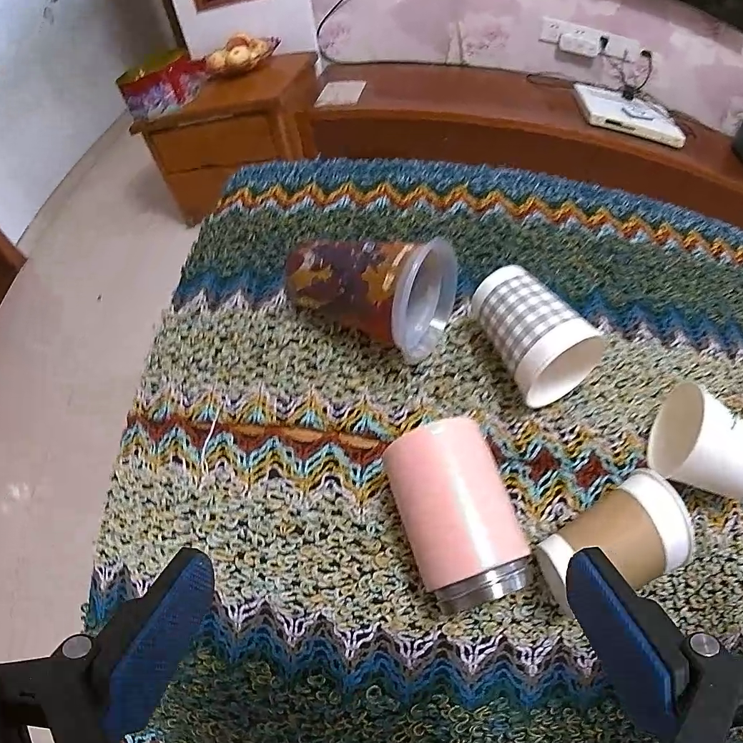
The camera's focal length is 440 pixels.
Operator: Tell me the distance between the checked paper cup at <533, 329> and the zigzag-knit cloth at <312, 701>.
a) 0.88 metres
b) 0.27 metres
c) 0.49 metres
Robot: b)
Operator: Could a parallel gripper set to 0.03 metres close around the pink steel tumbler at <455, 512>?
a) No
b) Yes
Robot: a)
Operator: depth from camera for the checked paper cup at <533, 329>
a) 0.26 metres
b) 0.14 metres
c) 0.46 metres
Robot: a)
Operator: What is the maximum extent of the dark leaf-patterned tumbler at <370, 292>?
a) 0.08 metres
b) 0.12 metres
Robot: b)
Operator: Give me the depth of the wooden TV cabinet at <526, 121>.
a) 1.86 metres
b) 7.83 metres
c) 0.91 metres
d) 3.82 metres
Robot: c)
